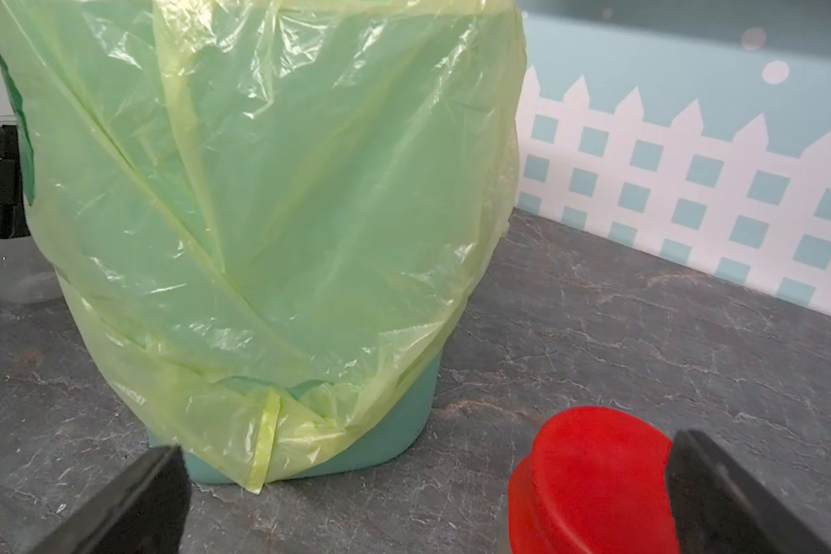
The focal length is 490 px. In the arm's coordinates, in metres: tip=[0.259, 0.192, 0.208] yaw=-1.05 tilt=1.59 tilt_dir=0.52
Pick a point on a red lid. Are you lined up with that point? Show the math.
Red lid: at (593, 511)
Where the gripper would land if it went straight down: below the image
Error right in the image ≈ 0.062 m
Error up in the image ≈ 0.043 m
Image right, in the arm's axes = (cos(yaw), sin(yaw)) = (cos(-1.05), sin(-1.05)) = (0.498, -0.867)
Image up, in the arm's axes = (-sin(yaw), cos(yaw)) = (0.867, 0.498)
Move = error right * image right + error up * image up = 0.062 * (0.498, -0.867) + 0.043 * (0.867, 0.498) = (0.068, -0.032) m
New position = tip + move = (0.259, 0.192) + (0.068, -0.032) = (0.327, 0.160) m
Length of the move = sqrt(0.068^2 + (-0.032)^2) = 0.075 m
Lined up (within 0.02 m)? 0.075 >= 0.02, so no
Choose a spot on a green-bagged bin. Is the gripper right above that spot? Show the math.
Green-bagged bin: at (259, 177)
Where the gripper would land if it went straight down: below the image
Error right in the image ≈ -0.059 m
Error up in the image ≈ 0.098 m
Image right, in the arm's axes = (cos(yaw), sin(yaw)) = (cos(-1.05), sin(-1.05)) = (0.498, -0.867)
Image up, in the arm's axes = (-sin(yaw), cos(yaw)) = (0.867, 0.498)
Move = error right * image right + error up * image up = -0.059 * (0.498, -0.867) + 0.098 * (0.867, 0.498) = (0.056, 0.100) m
New position = tip + move = (0.259, 0.192) + (0.056, 0.100) = (0.315, 0.292) m
Length of the move = sqrt(0.056^2 + 0.100^2) = 0.115 m
Lined up (within 0.02 m)? 0.115 >= 0.02, so no
